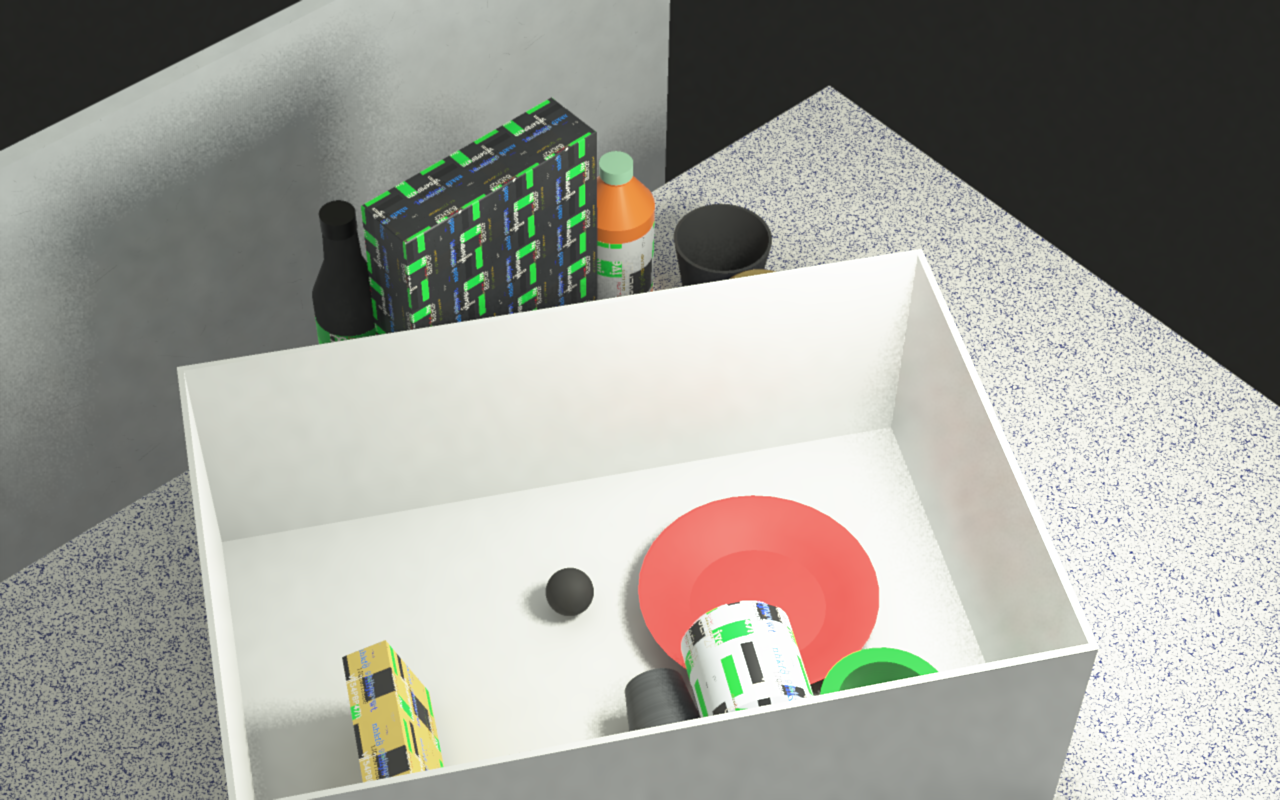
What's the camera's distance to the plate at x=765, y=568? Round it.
~180 cm.
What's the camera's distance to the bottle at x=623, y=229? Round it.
~191 cm.
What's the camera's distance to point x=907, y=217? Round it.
~209 cm.
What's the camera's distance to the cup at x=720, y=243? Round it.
~200 cm.
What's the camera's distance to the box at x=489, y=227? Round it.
~176 cm.
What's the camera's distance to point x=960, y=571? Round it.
~178 cm.
